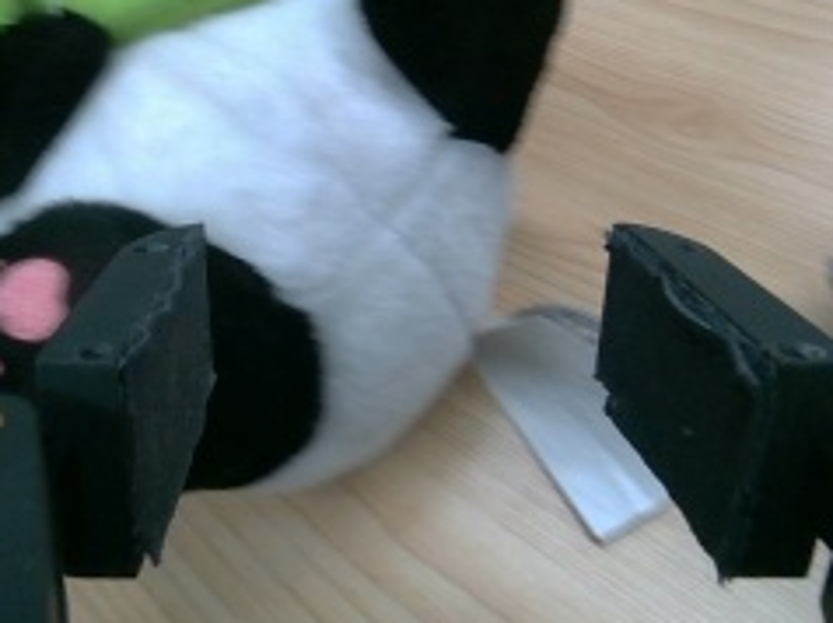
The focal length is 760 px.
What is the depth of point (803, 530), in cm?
7.3
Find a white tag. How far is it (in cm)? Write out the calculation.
Location: (540, 348)
Opposite edges: (518, 318), (650, 516)
Size in the image = √((650 - 518)² + (516 - 318)²) = 238 px
Physical size ≈ 6.4 cm
Depth = focal length · physical size / size in the image = 760 · 6.4 / 238 = 20.4 cm
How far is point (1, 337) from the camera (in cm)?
11.9
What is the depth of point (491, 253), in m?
0.19
